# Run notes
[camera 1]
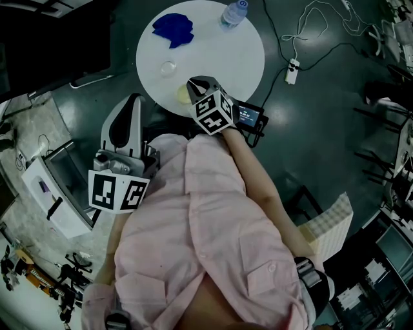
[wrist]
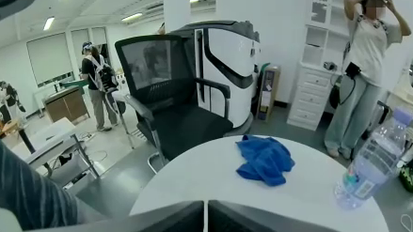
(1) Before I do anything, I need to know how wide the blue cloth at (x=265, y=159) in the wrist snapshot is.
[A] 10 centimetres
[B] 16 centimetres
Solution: A
